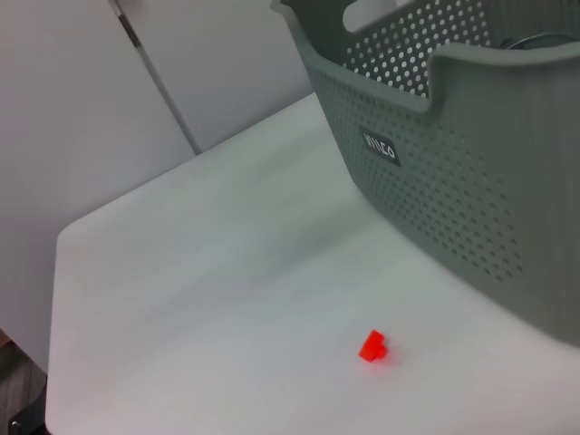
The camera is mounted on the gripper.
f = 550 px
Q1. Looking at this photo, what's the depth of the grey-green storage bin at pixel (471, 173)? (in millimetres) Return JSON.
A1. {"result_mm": 297}

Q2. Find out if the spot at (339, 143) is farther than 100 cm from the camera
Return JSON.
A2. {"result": false}

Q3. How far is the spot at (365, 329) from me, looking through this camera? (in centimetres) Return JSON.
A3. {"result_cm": 40.4}

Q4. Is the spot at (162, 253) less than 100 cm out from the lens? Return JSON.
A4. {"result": true}

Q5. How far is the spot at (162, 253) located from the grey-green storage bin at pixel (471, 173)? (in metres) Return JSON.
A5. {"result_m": 0.403}

